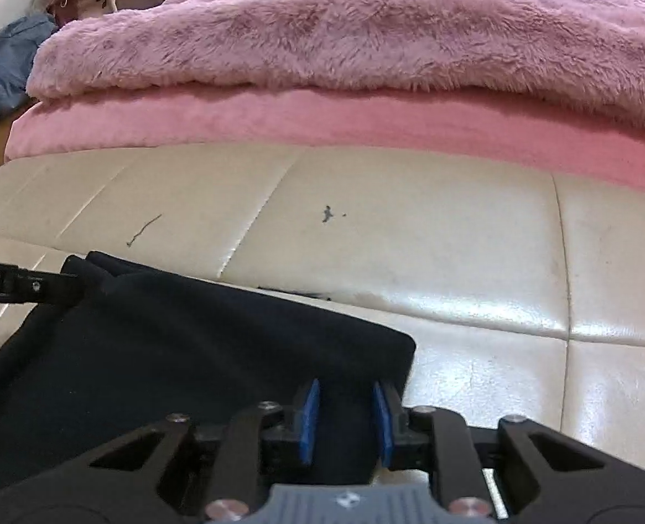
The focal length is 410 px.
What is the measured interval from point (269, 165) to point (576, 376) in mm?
271

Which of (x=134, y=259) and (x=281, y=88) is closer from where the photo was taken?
(x=134, y=259)

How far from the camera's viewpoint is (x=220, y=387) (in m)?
0.160

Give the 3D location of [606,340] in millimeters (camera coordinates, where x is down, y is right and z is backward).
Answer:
(38, 144, -172)

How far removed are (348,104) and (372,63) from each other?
4.5 centimetres

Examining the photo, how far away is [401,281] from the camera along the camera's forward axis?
0.222 metres

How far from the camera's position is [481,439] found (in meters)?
0.084

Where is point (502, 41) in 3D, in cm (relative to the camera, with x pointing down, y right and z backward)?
(-19.4, 15.1, -29.7)

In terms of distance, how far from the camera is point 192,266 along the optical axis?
0.856ft

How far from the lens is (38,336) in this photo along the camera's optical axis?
191 millimetres

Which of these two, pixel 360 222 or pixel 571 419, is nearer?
pixel 571 419

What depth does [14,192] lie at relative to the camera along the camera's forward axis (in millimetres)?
447

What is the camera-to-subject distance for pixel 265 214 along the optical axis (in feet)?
0.935

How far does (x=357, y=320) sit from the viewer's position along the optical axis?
170 millimetres

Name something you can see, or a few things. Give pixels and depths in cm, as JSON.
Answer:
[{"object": "bench", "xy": [632, 307], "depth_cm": 18.1}, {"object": "folded pants", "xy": [178, 352], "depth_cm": 17.3}, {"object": "blanket", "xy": [411, 20], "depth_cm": 32.6}, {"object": "smoother pink fleece sheet", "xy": [355, 125], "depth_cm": 35.1}]

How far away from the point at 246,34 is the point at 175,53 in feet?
0.306

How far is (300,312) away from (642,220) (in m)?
0.244

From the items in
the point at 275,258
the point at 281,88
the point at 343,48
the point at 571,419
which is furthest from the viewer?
the point at 281,88
